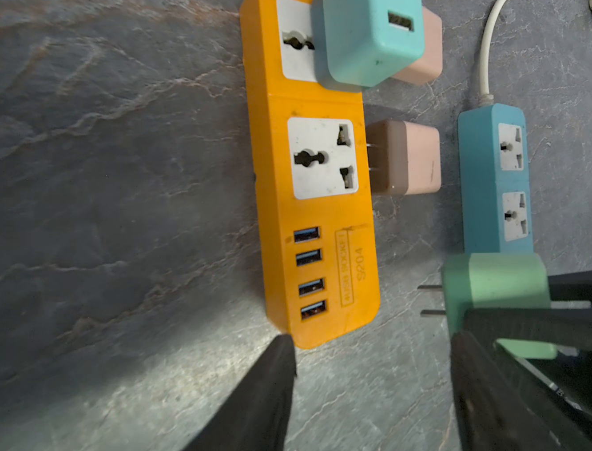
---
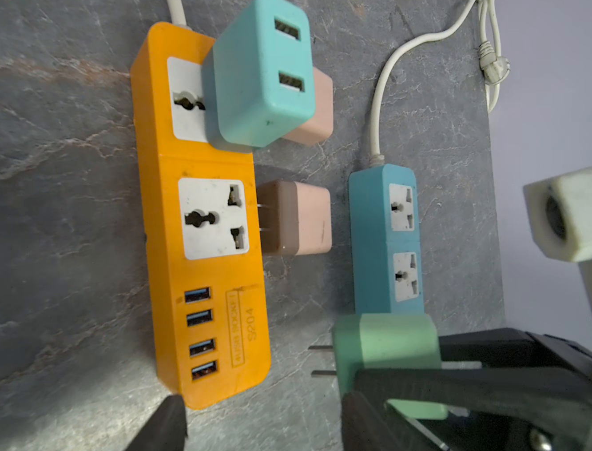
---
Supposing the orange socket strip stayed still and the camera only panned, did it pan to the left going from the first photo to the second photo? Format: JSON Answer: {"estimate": "no"}
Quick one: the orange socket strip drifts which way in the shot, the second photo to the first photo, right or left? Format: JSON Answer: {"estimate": "right"}
